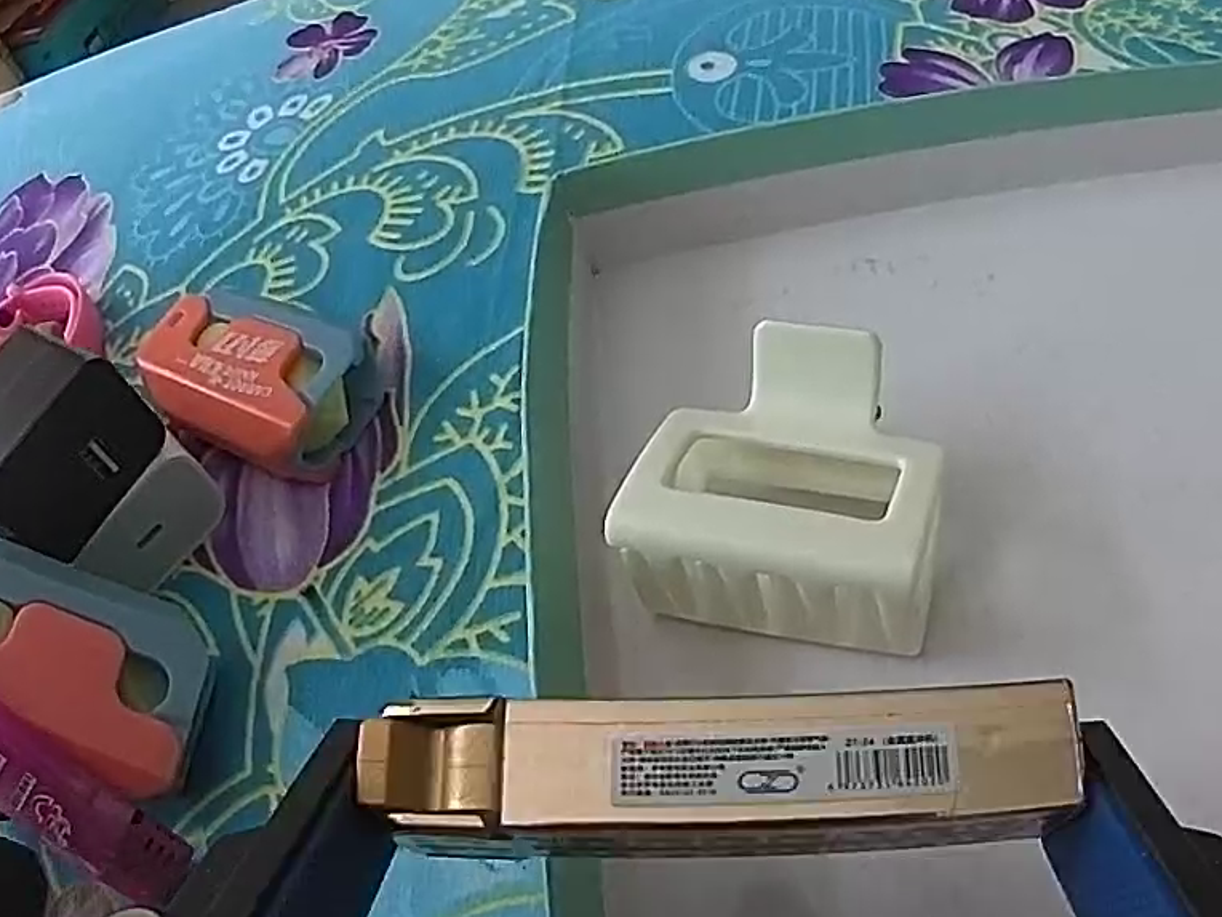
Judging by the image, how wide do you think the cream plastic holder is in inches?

Close to 2.0 inches.

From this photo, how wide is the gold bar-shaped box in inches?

About 0.7 inches.

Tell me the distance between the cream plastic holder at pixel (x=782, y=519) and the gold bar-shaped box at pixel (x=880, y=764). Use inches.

~2.2 inches

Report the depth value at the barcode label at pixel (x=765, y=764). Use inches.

Estimated at 4.0 inches.

